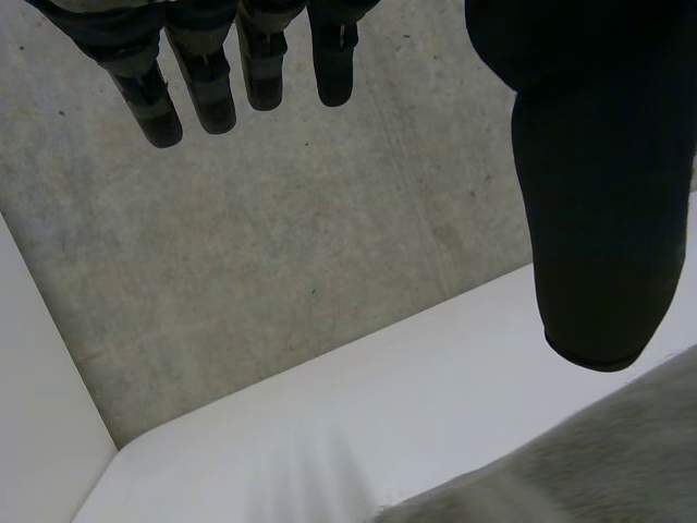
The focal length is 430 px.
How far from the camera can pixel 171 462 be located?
514 mm

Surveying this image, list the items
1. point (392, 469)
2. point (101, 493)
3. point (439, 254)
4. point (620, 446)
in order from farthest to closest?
point (439, 254)
point (101, 493)
point (392, 469)
point (620, 446)

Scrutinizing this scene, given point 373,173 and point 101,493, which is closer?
point 101,493

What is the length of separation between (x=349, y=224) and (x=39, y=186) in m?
0.443

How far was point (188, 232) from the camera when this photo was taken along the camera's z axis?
25.02 inches

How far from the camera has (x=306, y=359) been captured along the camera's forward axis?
26.88 inches

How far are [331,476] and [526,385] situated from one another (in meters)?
0.202

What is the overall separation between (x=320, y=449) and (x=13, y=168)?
55.9 centimetres

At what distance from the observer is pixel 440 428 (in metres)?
0.391

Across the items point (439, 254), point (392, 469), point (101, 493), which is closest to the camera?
point (392, 469)

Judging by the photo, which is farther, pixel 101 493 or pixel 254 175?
pixel 254 175

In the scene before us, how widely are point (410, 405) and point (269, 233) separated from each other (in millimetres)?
343

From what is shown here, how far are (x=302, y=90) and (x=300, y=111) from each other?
3.1 centimetres

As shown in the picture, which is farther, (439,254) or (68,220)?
(439,254)

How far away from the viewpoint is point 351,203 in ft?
2.233

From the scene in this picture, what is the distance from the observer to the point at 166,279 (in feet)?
2.081

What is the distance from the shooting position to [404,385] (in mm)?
498

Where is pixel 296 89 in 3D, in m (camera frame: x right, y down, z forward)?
(-0.080, -0.267, 0.649)

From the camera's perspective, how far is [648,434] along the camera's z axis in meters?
0.295

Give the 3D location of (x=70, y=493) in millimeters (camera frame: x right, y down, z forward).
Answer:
(-322, 263, 488)

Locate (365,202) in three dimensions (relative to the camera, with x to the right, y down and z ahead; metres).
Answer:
(0.025, -0.101, 0.685)

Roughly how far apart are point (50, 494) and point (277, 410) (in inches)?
10.08

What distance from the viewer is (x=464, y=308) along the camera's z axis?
2.156 feet
